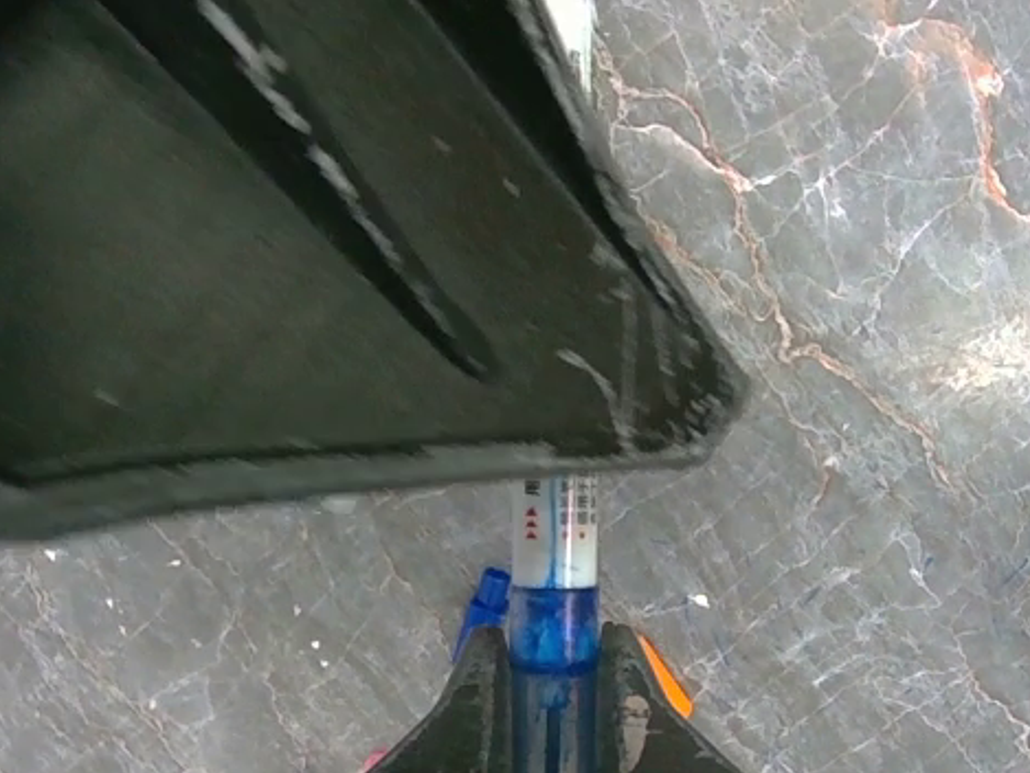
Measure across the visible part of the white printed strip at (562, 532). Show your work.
True size ~ 1.1 cm
Edges: (515, 532), (596, 532)
Size in the image = 596 - 515 = 81 px
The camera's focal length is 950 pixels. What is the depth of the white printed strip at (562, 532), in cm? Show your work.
Depth = focal length * true size / size in the image = 950 * 1.1 / 81 = 12.9 cm
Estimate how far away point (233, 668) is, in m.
0.33
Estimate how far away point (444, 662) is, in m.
0.32
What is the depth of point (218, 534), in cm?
31.8
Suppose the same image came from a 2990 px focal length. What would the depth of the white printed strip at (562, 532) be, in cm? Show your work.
Depth = focal length * true size / size in the image = 2990 * 1.1 / 81 = 40.6 cm
